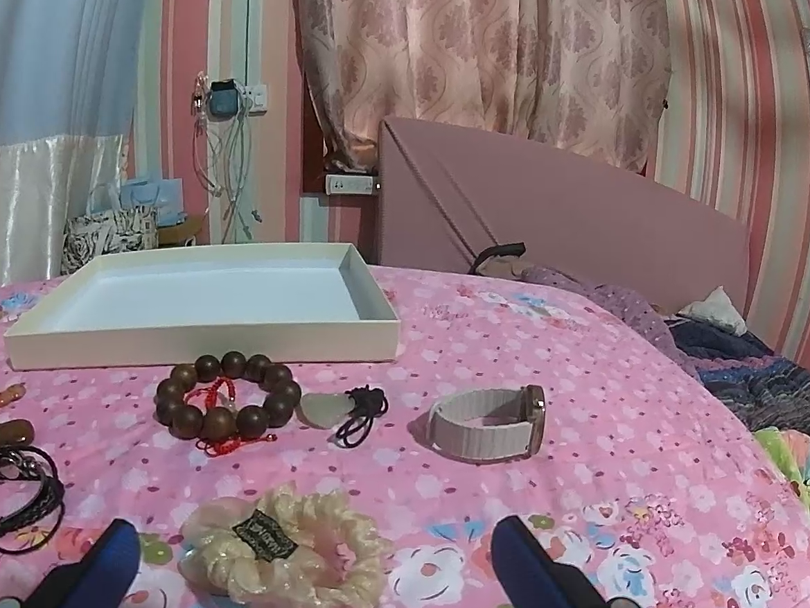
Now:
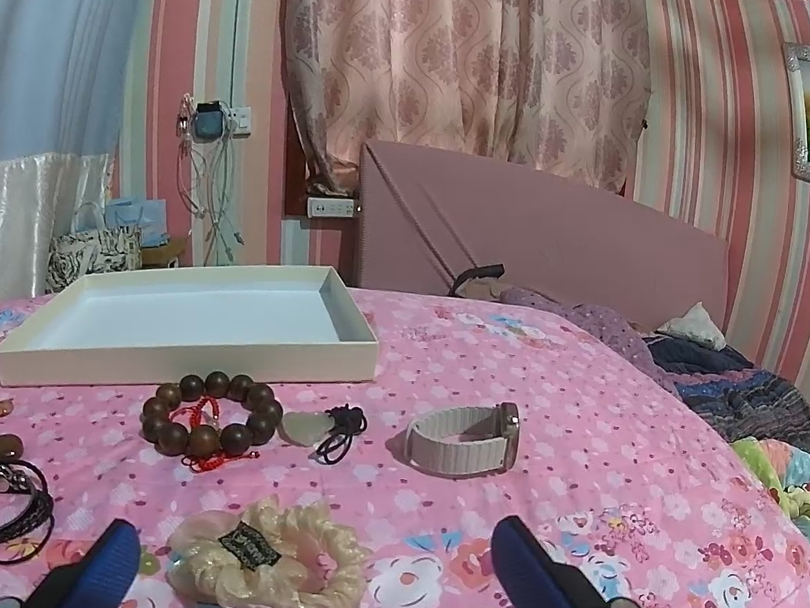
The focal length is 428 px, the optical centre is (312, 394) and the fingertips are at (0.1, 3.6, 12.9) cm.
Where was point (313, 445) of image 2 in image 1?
[333, 428]
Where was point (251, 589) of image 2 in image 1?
[264, 584]
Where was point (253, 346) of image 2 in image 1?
[270, 325]
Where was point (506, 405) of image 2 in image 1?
[532, 387]
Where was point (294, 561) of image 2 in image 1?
[311, 552]
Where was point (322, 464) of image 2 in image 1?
[341, 447]
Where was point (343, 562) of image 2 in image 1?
[362, 554]
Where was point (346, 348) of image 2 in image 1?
[367, 327]
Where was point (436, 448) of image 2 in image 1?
[459, 431]
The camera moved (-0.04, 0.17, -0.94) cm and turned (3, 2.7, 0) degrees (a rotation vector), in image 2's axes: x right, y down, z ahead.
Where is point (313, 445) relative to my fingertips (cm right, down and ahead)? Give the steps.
Match in image 1: (333, 428)
Lens distortion: small
Without the rotation = (333, 428) rotated by (-3, -2.7, 0) degrees = (313, 451)
Disparity in y = 451 − 445 = 6 px, too small to triangulate
Depth by eye ≈ 27.1 cm
Right of the camera = (x − centre x) × depth / focal length = (313 − 312) × 27.1 / 428 = 0.1 cm
Down from the camera = (y − centre y) × depth / focal length = (445 − 394) × 27.1 / 428 = 3.2 cm
From the fingertips = (right, down, depth) − fingertips = (0.1, 3.2, 27.1) − (0.1, 3.6, 12.9) = (0.0, -0.4, 14.2) cm
If I closed now, would that point be between the fingertips? no
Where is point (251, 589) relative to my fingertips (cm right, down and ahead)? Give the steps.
Match in image 1: (264, 584)
Lens distortion: too large to triangulate
Depth by eye ≈ 13.4 cm
Right of the camera ≈ -2.1 cm
Down from the camera ≈ 6.6 cm
From the fingertips = (right, down, depth) − fingertips = (-2.1, 6.6, 13.4) − (0.1, 3.6, 12.9) = (-2.2, 3.0, 0.5) cm
If I closed now, would that point be between the fingertips? no
